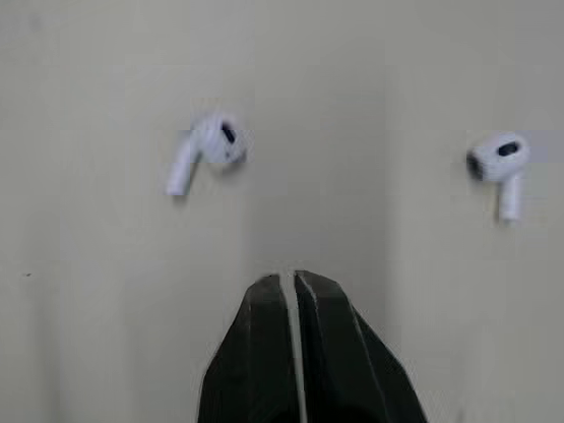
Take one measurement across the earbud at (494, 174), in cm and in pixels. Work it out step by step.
Physical size ≈ 1.8 cm
Edge pixels: (469, 170), (520, 179)
Size in the image = √((520 - 469)² + (179 - 170)²) = 52 px
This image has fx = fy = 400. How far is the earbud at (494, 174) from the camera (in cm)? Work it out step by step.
Distance from the camera = focal length × physical size / size in the image = 400 × 1.8 / 52 = 13.8 cm
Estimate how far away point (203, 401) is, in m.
0.065
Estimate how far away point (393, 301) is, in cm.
13.5
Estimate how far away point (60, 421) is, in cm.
13.2
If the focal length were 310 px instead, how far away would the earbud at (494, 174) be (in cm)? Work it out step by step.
Distance from the camera = focal length × physical size / size in the image = 310 × 1.8 / 52 = 10.7 cm
